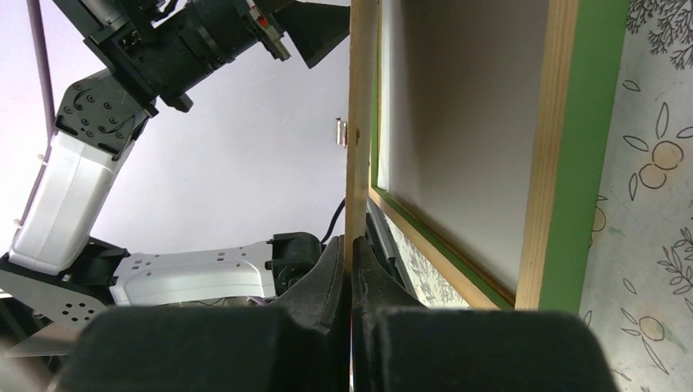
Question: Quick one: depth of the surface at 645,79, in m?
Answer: Roughly 0.117m.

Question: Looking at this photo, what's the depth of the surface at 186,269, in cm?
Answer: Depth: 44.3cm.

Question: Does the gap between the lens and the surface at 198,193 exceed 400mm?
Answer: Yes.

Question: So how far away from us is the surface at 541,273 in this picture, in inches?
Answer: 5.4in, roughly.

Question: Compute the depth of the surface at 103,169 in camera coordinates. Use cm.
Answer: 34.9cm or so.

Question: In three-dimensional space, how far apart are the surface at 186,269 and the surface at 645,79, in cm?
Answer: ~46.4cm

